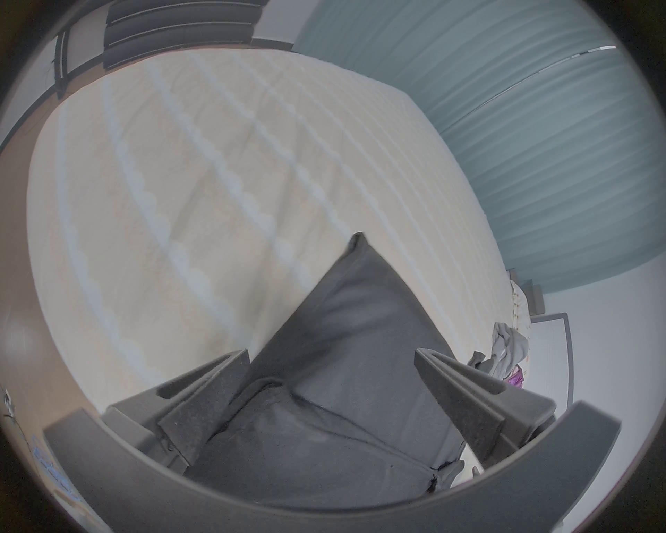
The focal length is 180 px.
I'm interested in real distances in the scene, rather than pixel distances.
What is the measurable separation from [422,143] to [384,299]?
609 mm

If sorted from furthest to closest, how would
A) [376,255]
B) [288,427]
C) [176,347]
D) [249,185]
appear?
[376,255] > [249,185] > [288,427] > [176,347]

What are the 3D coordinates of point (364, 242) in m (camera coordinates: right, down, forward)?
(0.038, -0.028, 0.206)

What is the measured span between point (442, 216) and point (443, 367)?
43.7cm

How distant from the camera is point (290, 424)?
0.408 feet

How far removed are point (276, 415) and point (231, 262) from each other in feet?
0.443

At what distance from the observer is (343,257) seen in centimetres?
19.9

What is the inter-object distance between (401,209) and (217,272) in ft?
0.934

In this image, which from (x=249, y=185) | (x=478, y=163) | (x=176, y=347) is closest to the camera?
(x=176, y=347)

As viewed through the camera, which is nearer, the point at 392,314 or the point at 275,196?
the point at 275,196

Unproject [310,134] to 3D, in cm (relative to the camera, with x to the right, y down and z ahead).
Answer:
(-3.0, -19.0, 22.2)

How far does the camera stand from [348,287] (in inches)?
7.45

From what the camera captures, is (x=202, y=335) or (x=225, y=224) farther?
(x=225, y=224)

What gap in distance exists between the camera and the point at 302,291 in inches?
6.56

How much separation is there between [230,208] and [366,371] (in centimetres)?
21.4

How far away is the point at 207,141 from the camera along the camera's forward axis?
0.142m

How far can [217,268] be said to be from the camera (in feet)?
0.430

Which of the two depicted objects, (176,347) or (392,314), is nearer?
(176,347)

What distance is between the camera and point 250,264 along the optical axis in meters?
0.146

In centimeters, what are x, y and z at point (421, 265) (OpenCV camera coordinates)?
(15.2, -0.2, 28.6)

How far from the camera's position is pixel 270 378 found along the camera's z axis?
0.129 metres

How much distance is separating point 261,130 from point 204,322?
0.220 m

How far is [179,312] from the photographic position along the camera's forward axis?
0.355 ft
